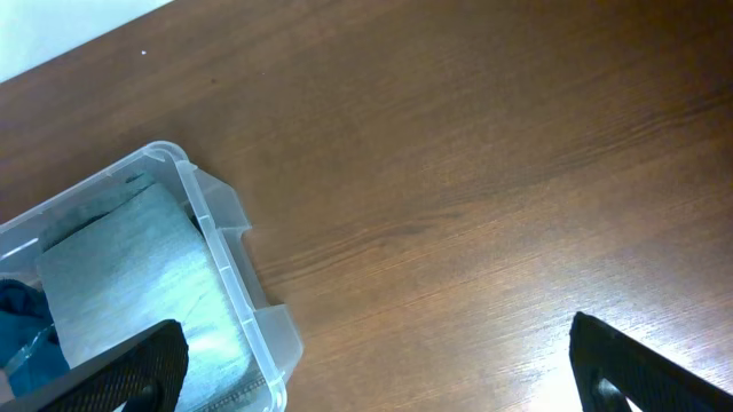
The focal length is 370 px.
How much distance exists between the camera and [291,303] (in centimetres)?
45.5

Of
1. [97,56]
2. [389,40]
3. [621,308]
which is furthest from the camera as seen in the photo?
[97,56]

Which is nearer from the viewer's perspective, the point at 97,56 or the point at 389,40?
the point at 389,40

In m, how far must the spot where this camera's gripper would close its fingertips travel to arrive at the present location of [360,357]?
0.375

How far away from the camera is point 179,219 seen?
0.363m

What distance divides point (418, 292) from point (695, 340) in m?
0.303

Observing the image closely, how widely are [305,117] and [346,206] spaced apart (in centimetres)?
12.8

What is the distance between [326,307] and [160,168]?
23.9 cm

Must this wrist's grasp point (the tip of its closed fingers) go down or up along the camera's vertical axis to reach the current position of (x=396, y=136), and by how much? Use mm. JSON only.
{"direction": "up", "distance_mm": 119}

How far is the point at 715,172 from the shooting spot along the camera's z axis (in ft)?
1.363

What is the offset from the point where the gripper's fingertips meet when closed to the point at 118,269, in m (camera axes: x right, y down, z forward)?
(-0.226, 0.025, 0.247)

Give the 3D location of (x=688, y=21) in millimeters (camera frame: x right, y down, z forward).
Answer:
(384, -217, 435)

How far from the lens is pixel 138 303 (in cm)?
34.4

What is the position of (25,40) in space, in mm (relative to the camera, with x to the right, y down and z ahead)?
(-449, -218, 491)

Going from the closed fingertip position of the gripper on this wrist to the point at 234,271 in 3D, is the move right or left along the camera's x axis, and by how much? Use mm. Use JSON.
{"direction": "left", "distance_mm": 119}

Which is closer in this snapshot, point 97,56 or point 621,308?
point 621,308

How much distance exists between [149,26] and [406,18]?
36.0 centimetres

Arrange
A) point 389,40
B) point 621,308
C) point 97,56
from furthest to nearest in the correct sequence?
1. point 97,56
2. point 389,40
3. point 621,308

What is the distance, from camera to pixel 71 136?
1.694ft

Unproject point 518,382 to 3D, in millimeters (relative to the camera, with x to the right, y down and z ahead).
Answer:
(176, 202, 418)

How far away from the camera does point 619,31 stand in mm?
443

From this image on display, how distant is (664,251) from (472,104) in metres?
0.273

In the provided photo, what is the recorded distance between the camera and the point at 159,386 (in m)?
0.084

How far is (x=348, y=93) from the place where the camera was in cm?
47.4

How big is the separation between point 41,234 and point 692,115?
0.708 metres

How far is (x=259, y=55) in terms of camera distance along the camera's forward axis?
1.624 feet
